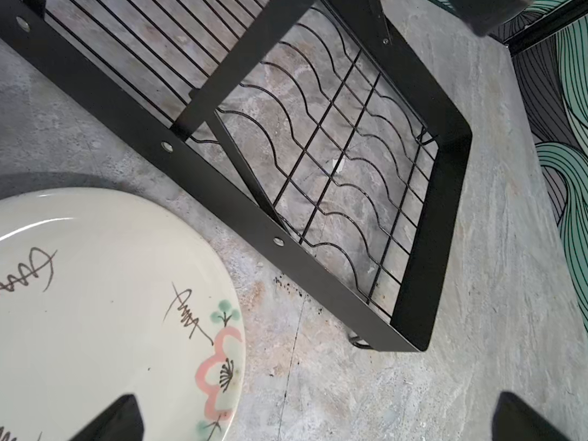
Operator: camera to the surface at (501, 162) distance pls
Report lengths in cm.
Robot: I'd say 61.1 cm.
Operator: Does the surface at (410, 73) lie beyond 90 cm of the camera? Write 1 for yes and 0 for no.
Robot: 0
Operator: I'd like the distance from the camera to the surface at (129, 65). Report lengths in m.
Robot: Its depth is about 0.286 m.
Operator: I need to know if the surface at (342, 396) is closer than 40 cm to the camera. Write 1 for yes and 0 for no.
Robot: 1
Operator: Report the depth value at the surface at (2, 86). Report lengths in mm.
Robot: The camera is 245 mm from the surface at (2, 86).
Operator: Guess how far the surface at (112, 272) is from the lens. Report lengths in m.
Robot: Maybe 0.252 m.
